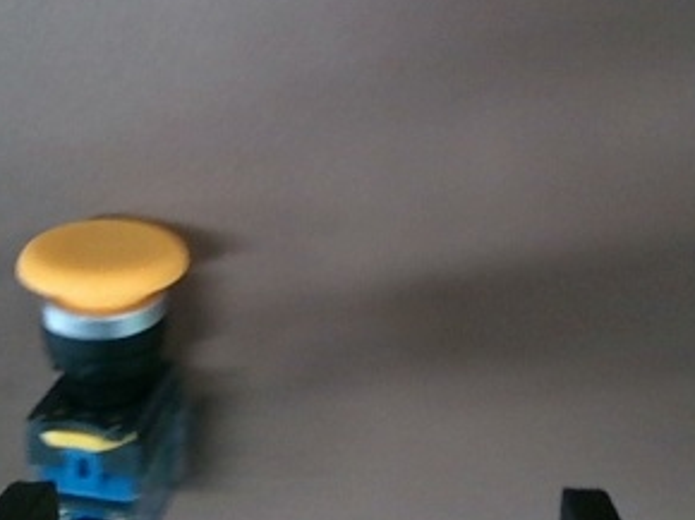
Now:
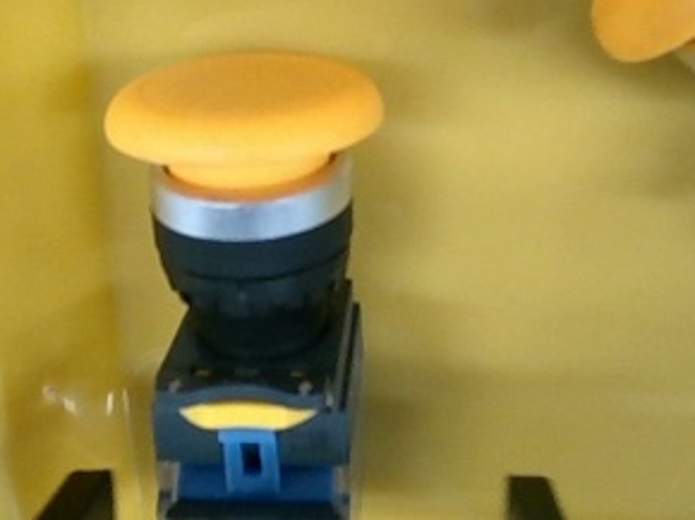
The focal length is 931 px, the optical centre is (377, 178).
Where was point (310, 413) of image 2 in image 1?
moved
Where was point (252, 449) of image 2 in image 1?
moved
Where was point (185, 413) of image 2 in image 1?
moved
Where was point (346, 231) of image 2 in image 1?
moved
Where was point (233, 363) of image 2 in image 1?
moved
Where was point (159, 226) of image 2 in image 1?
moved
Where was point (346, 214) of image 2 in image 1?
moved
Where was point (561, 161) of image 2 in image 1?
out of view
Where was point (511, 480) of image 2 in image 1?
on the gripper
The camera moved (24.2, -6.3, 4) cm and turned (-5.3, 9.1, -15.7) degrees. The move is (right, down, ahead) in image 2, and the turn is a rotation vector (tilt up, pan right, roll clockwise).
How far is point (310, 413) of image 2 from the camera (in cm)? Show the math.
Match in image 1: it moved, so can't triangulate
Estimated depth ≈ 13.3 cm
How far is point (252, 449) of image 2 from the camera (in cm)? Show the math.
Match in image 1: it moved, so can't triangulate
Estimated depth ≈ 13.9 cm
